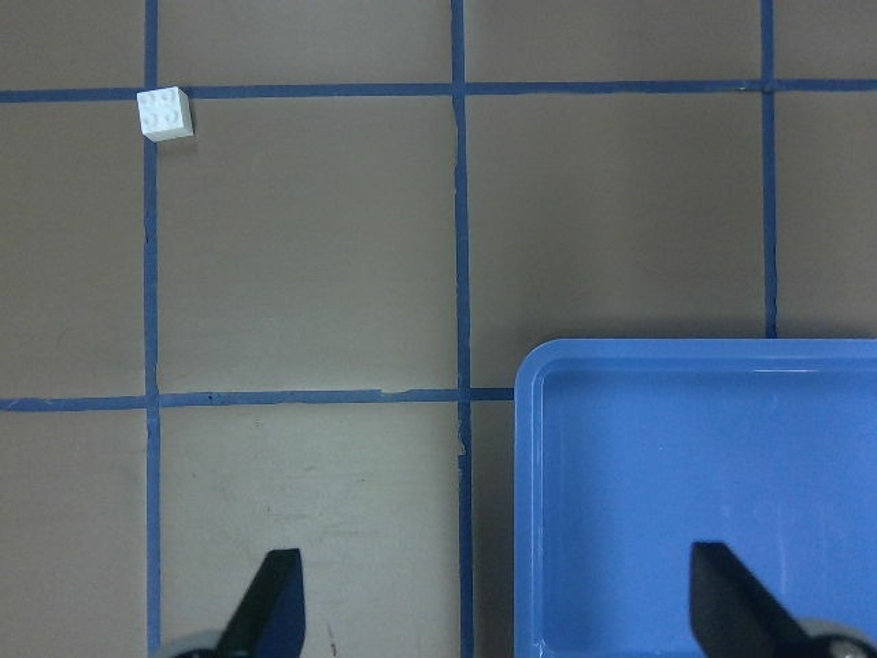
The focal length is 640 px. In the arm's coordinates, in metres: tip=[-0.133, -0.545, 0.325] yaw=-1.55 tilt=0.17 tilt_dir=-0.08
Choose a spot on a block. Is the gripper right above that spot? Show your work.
Block: at (166, 119)
Going straight down, the gripper lands at: (455, 432)
Error right in the picture ≈ -0.211 m
Error up in the picture ≈ 0.235 m
Picture right, in the arm's axes = (cos(yaw), sin(yaw)) = (cos(-1.55), sin(-1.55)) = (0.021, -1.000)
Picture up, in the arm's axes = (-sin(yaw), cos(yaw)) = (1.000, 0.021)
Move = error right · picture right + error up · picture up = -0.211 · (0.021, -1.000) + 0.235 · (1.000, 0.021) = (0.231, 0.216) m
Target = tip + move = (-0.133, -0.545) + (0.231, 0.216) = (0.098, -0.329) m
Distance to move = √(0.231² + 0.216²) = 0.316 m
Lined up (within 0.02 m)? 0.316 ≥ 0.02, so no
